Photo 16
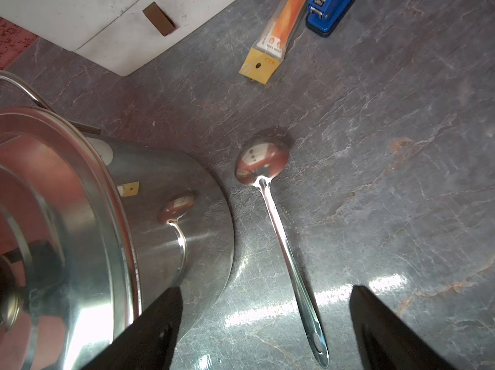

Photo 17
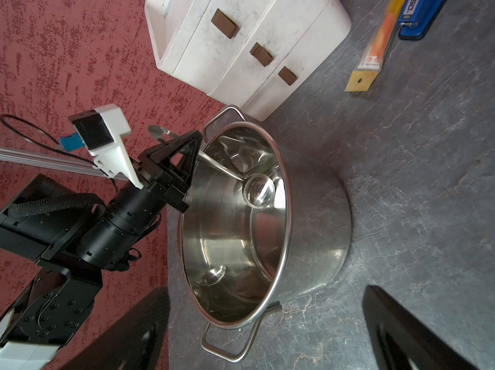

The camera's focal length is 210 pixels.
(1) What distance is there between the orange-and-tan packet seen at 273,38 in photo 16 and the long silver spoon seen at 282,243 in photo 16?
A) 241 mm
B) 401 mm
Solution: A
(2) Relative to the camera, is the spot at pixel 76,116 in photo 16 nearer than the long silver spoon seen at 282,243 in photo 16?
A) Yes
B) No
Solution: B
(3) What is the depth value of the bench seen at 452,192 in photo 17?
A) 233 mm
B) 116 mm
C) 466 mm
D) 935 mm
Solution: A
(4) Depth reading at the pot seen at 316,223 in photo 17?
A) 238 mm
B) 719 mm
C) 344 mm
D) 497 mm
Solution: A
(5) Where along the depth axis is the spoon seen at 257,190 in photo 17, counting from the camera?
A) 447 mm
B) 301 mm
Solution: A
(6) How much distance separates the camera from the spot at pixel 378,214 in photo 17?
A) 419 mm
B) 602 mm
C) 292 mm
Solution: C
